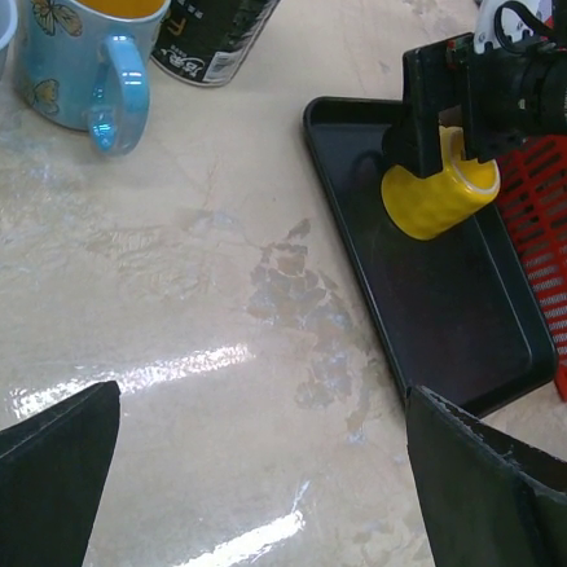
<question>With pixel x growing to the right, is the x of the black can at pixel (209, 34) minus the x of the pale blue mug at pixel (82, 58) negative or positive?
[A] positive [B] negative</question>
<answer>A</answer>
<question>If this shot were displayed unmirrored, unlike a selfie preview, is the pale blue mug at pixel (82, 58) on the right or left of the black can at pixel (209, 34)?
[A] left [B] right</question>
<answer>A</answer>
